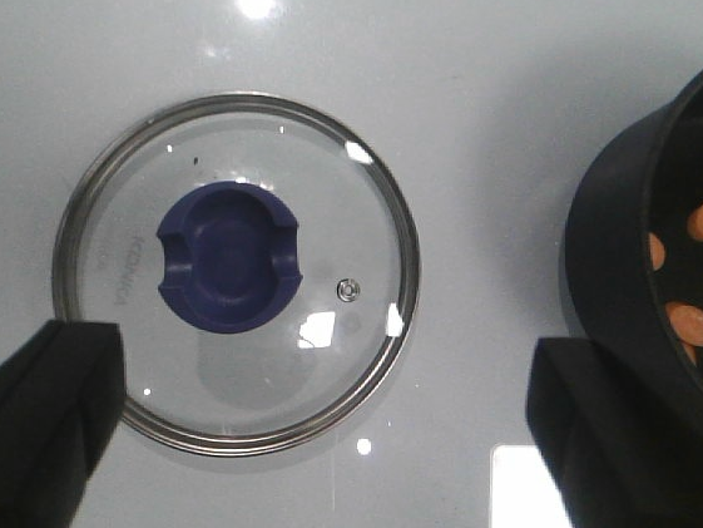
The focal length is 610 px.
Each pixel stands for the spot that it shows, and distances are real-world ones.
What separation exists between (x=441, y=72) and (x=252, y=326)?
17.0 cm

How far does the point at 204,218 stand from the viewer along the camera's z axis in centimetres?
25.0

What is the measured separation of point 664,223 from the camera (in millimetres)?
315

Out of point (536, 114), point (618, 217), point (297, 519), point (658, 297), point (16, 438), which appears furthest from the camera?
point (536, 114)

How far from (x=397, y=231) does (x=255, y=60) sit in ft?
0.38

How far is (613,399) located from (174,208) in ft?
0.64

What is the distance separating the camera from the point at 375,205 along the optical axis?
0.31 m

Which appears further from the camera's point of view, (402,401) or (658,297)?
(402,401)

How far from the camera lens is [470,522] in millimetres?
299

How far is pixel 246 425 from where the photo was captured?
296 millimetres

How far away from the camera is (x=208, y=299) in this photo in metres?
0.24

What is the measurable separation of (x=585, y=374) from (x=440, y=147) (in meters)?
0.24

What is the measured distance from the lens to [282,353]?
11.82 inches

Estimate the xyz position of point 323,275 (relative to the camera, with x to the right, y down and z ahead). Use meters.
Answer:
(-0.014, 0.006, 0.305)

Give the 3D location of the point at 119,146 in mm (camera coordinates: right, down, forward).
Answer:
(-115, -58, 300)

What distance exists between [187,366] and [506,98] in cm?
21.0

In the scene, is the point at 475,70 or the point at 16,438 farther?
the point at 475,70

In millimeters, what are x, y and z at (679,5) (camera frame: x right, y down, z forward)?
(176, -139, 331)

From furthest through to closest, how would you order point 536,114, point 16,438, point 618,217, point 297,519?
point 536,114 > point 297,519 > point 618,217 > point 16,438

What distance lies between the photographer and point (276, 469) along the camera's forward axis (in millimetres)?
295

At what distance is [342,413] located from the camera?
297mm

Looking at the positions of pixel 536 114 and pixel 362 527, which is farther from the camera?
pixel 536 114

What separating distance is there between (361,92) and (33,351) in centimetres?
24.8
